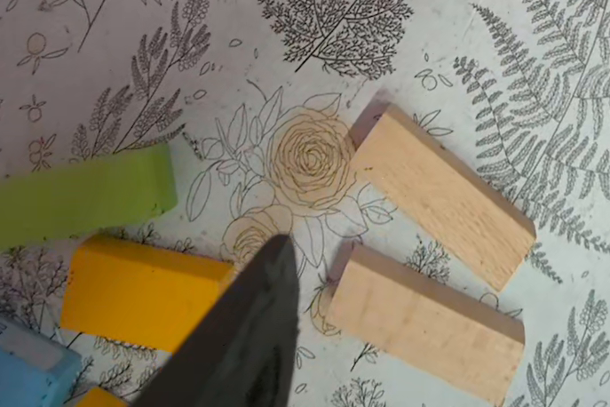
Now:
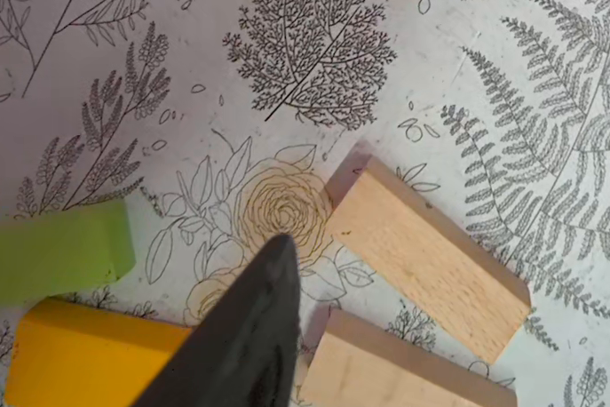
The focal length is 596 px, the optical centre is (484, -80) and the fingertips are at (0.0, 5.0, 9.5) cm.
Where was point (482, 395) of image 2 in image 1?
[492, 321]
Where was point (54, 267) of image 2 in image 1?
[104, 205]
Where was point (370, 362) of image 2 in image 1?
[389, 288]
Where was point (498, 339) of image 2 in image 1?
[506, 266]
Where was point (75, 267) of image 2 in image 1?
[123, 205]
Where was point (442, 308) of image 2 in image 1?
[455, 237]
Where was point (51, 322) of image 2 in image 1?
[102, 252]
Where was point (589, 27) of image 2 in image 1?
out of view
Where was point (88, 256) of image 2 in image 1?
[135, 195]
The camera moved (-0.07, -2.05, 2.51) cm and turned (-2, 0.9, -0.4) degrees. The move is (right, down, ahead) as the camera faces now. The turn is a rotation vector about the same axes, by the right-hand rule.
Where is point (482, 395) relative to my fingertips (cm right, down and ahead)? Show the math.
Match in image 1: (492, 321)
Lens distortion: small
Without the rotation = (492, 321) rotated by (2, -0.9, 0.4) degrees = (480, 291)
Shift in y = 291 - 395 = -104 px
Pixels from centre = 291 - (-80) = 371 px
Depth = (focal length * move down - pixels from centre * move ahead) / shift = (596 * (-2.05) - 371 * 2.51) / (-104) = (-1221.8 - 931.21) / (-104) = -2153.01 / (-104) = 20.7 cm
Right of the camera: about 0.0 cm
Down from the camera: about 15.4 cm
Offset = (right, down, depth) - fingertips = (0.0, 15.4, 20.7) - (0.0, 5.0, 9.5) = (0.0, 10.4, 11.2) cm
Is that point where the fingertips would close? no
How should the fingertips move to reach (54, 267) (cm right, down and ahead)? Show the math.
Match in image 1: (104, 205)
Lens distortion: small
Without the rotation = (104, 205) rotated by (2, -0.9, 0.4) degrees = (95, 180)
Shift in y = 180 - 267 = -87 px
Pixels from centre = 180 - (-80) = 260 px
Depth = (focal length * move down - pixels from centre * move ahead) / shift = (596 * (-2.05) - 260 * 2.51) / (-87) = (-1221.8 - 652.6) / (-87) = -1874.4 / (-87) = 21.5 cm
Right of the camera: about -15.5 cm
Down from the camera: about 11.7 cm
Offset = (right, down, depth) - fingertips = (-15.5, 11.7, 21.5) - (0.0, 5.0, 9.5) = (-15.5, 6.7, 12.0) cm
Is that point where the fingertips would close? no
